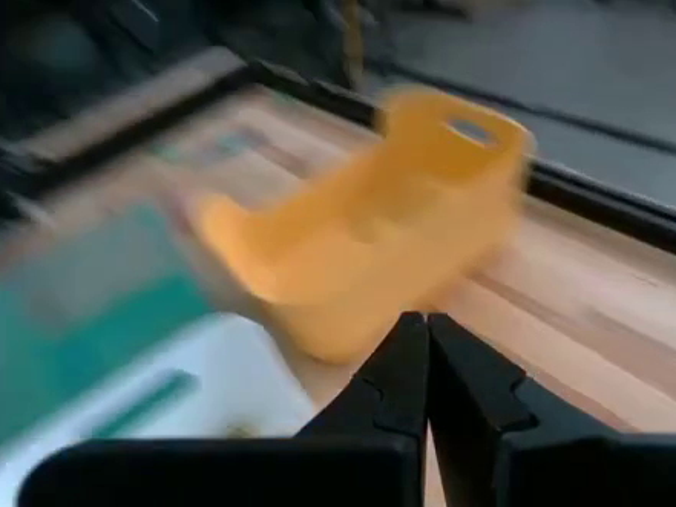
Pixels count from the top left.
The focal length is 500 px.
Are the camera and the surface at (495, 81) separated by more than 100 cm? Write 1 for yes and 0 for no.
1
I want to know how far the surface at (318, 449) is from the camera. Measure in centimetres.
3.5
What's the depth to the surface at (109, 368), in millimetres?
374
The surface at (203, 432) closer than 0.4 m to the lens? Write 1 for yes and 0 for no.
1
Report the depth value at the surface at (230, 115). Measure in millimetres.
642
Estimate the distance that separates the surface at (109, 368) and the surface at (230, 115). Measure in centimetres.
37.4
